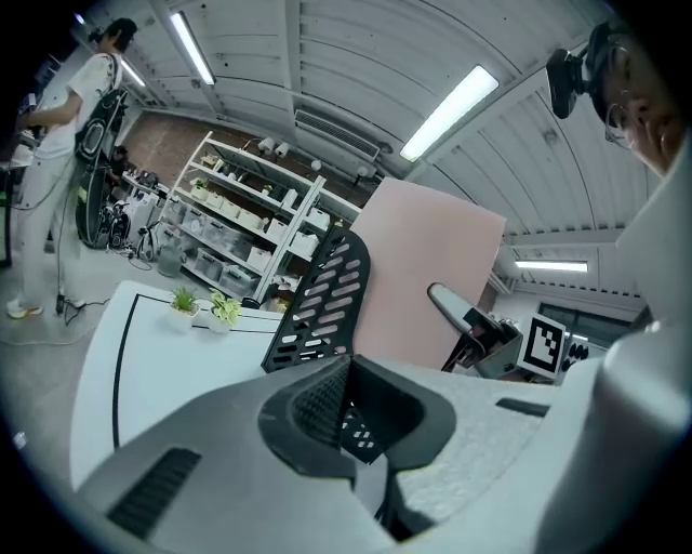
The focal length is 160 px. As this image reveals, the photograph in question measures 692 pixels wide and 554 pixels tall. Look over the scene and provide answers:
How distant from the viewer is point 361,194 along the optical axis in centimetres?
272.9

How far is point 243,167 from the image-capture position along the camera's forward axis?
218.7 centimetres

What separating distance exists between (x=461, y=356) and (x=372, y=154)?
2.527 m

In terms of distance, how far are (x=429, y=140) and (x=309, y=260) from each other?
1881mm

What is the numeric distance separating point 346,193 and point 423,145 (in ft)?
5.215

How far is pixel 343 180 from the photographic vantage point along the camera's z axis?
2655 mm

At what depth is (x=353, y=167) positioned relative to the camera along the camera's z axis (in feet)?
7.609

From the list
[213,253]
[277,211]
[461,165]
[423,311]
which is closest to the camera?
[423,311]

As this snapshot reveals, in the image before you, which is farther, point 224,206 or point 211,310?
point 224,206

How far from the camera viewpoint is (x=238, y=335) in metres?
0.326

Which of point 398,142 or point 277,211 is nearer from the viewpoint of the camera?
point 398,142

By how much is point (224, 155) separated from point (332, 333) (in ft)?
11.065

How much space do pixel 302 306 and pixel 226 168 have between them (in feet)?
9.146

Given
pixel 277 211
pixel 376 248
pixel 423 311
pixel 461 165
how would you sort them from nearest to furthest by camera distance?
1. pixel 423 311
2. pixel 376 248
3. pixel 461 165
4. pixel 277 211

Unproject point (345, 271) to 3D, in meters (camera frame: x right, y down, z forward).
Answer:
(-0.004, -0.008, 0.267)

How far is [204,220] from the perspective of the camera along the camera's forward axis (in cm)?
175.6

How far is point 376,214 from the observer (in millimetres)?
275

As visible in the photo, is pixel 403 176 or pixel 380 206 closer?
pixel 380 206

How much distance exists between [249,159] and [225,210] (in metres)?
0.810

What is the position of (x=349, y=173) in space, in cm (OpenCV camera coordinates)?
(3.0, -175.8, 253.8)

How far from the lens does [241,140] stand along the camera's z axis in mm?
2217

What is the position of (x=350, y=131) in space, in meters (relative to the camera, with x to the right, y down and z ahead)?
(0.039, -2.013, 1.836)

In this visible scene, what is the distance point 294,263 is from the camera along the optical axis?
2.571 metres
